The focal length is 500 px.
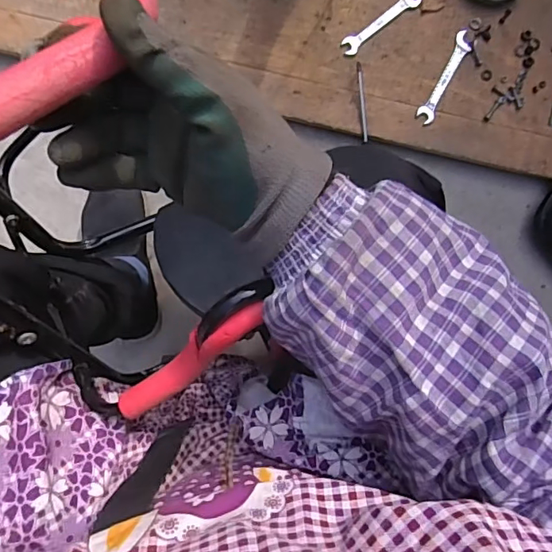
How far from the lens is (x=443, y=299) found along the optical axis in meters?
0.265

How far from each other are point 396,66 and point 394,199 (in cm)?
58.9

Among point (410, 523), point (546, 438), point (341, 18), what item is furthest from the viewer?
point (341, 18)

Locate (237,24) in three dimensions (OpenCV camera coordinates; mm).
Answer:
(-58, -390, 754)

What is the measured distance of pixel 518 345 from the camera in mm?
250

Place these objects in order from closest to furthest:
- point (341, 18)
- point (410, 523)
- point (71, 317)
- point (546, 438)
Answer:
point (410, 523), point (546, 438), point (71, 317), point (341, 18)

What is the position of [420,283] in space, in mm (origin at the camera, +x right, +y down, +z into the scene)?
(76, 3, 259)

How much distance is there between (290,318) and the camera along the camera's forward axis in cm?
26.8

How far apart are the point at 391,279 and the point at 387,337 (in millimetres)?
30

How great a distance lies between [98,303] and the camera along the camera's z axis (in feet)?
1.850

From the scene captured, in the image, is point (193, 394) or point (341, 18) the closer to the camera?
point (193, 394)

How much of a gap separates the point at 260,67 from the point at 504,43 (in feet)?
1.291

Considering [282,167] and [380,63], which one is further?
[380,63]

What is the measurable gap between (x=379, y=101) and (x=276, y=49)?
0.586 ft

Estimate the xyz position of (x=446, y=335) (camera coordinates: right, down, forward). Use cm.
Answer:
(8.9, 3.1, 25.6)

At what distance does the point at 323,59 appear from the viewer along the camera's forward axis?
29.83 inches

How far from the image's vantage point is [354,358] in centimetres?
26.7

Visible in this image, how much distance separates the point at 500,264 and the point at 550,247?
2.018ft

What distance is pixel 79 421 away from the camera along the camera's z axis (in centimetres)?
38.1

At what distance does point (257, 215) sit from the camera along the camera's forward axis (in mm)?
271

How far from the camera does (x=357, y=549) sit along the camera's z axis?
0.203 m

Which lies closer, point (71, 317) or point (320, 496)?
point (320, 496)

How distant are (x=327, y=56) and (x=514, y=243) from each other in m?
0.430
